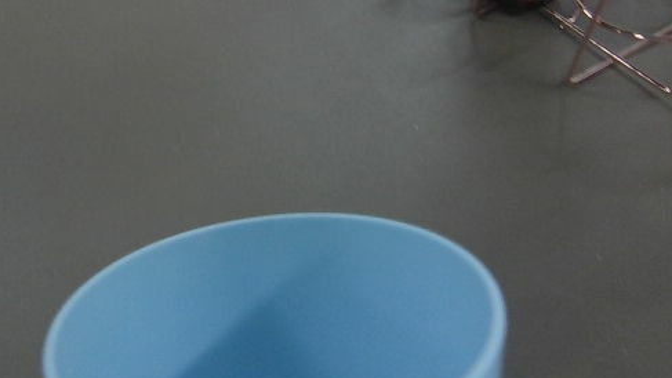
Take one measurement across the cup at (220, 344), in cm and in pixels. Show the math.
Actual size ≈ 10.6 cm
Opposite edges: (46, 344), (502, 344)
Size in pixels = 502 - 46 = 456 px
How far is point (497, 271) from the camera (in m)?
0.345
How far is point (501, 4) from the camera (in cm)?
46.8
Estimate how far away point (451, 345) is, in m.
0.163
